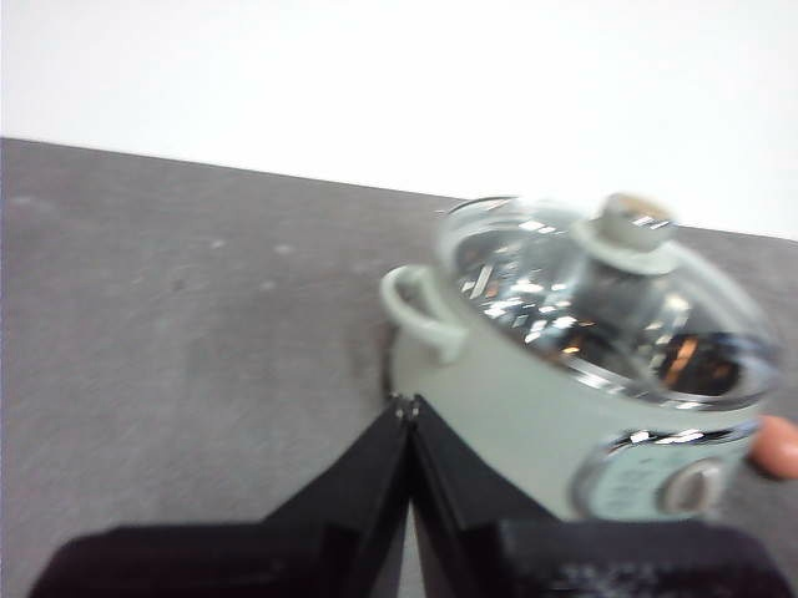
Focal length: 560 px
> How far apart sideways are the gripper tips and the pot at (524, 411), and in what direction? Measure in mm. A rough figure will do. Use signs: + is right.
65
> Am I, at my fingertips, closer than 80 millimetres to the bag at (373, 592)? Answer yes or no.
bag not found
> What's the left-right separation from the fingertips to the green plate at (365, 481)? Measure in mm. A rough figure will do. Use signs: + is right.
not in frame
